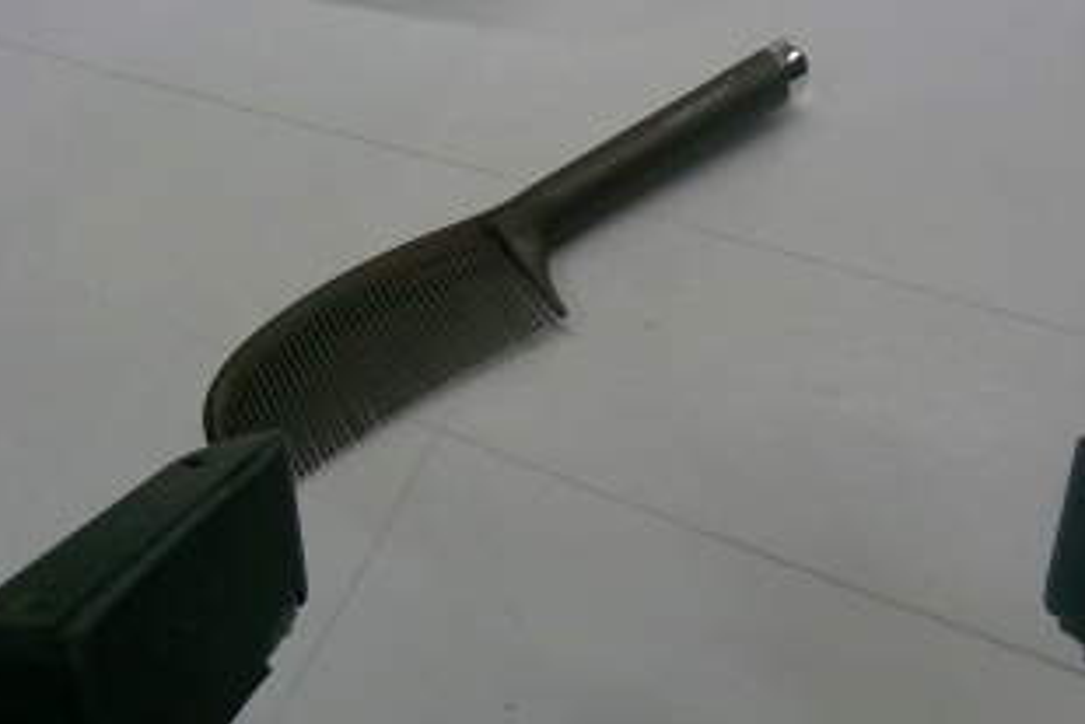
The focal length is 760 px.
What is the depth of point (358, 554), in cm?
20.2
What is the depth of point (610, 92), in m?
0.271
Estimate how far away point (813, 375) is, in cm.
21.4
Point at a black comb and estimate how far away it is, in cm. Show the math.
Pixel: (418, 313)
Opposite edges: (217, 439), (804, 79)
Apparent size = √((804 - 217)² + (439 - 79)²) = 689 px
Actual size ≈ 21.3 cm
Distance = focal length × actual size / apparent size = 760 × 21.3 / 689 = 23.5 cm
